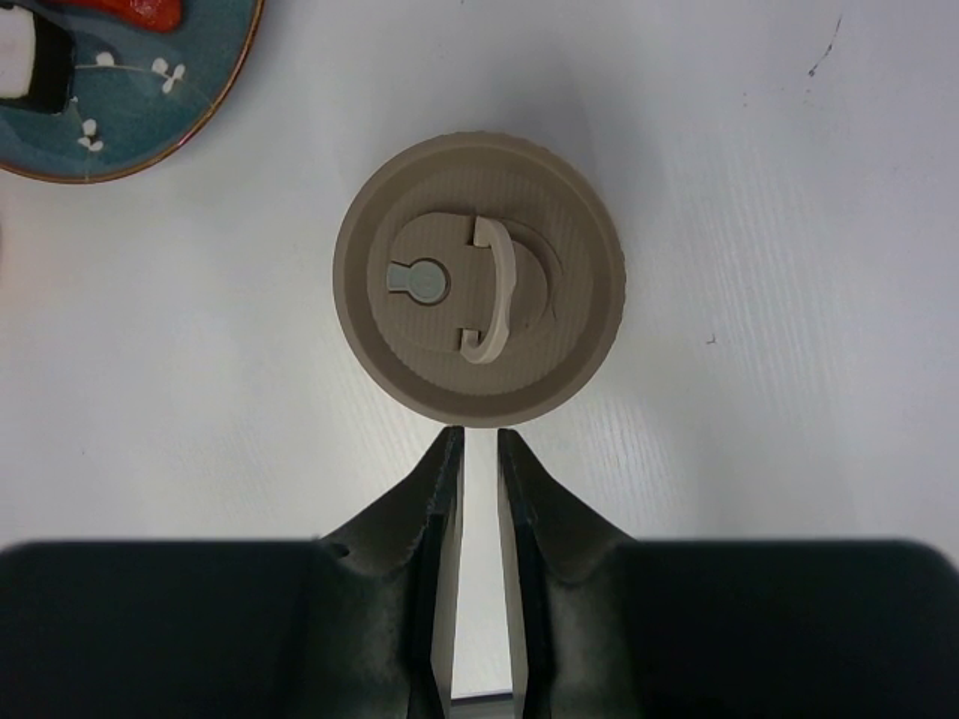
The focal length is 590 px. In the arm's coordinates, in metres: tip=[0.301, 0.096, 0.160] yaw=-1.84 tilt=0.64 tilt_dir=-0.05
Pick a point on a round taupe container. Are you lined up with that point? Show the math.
Round taupe container: at (481, 276)
Going straight down, the gripper lands at: (518, 359)
Offset right in the picture ≈ -0.013 m
Offset up in the picture ≈ 0.034 m
Picture right, in the arm's axes = (cos(yaw), sin(yaw)) = (cos(-1.84), sin(-1.84)) = (-0.266, -0.964)
Picture up, in the arm's axes = (-sin(yaw), cos(yaw)) = (0.964, -0.266)
Move = offset right × picture right + offset up × picture up = -0.013 × (-0.266, -0.964) + 0.034 × (0.964, -0.266) = (0.036, 0.003) m
New position = tip + move = (0.301, 0.096) + (0.036, 0.003) = (0.337, 0.099) m
Length of the move = √(0.036² + 0.003²) = 0.036 m
Lined up (within 0.02 m)? 0.036 ≥ 0.02, so no
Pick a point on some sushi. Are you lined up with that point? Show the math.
Sushi: at (35, 45)
Going straight down, the gripper lands at: (518, 359)
Offset right in the picture ≈ -0.215 m
Offset up in the picture ≈ 0.132 m
Picture right, in the arm's axes = (cos(yaw), sin(yaw)) = (cos(-1.84), sin(-1.84)) = (-0.266, -0.964)
Picture up, in the arm's axes = (-sin(yaw), cos(yaw)) = (0.964, -0.266)
Move = offset right × picture right + offset up × picture up = -0.215 × (-0.266, -0.964) + 0.132 × (0.964, -0.266) = (0.184, 0.172) m
New position = tip + move = (0.301, 0.096) + (0.184, 0.172) = (0.485, 0.268) m
Length of the move = √(0.184² + 0.172²) = 0.252 m
Lined up (within 0.02 m)? 0.252 ≥ 0.02, so no
